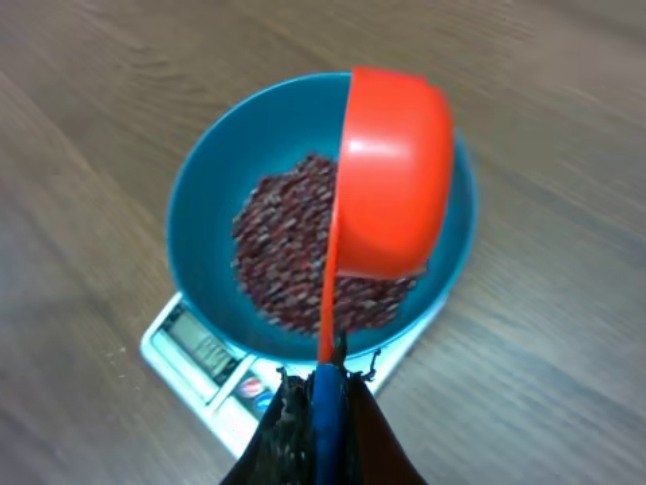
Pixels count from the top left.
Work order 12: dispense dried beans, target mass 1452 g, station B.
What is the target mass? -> 1452 g
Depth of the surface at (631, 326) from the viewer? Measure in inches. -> Measured from the camera, the surface at (631, 326) is 10.7 inches away.
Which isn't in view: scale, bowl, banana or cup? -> Banana
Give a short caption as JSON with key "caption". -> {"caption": "A red cup held over a blue bowl of dark reddish pieces on a scale"}
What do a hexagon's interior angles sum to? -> The interior angles of a simple hexagon sum to 720 degrees.
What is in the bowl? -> Small dark reddish pieces
